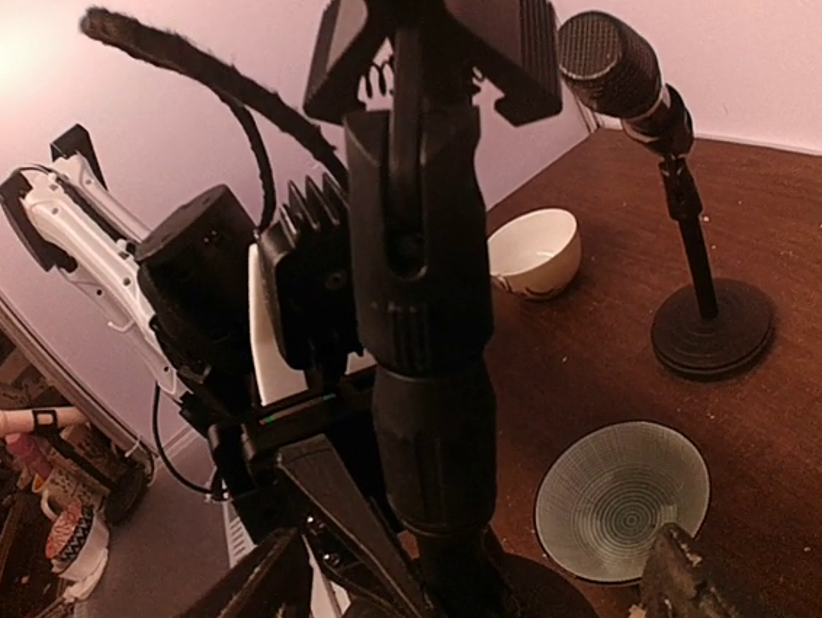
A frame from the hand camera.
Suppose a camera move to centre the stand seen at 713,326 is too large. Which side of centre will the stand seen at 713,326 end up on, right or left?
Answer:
Left
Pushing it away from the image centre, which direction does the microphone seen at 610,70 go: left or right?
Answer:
Right
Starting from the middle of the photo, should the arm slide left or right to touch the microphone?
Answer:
Right
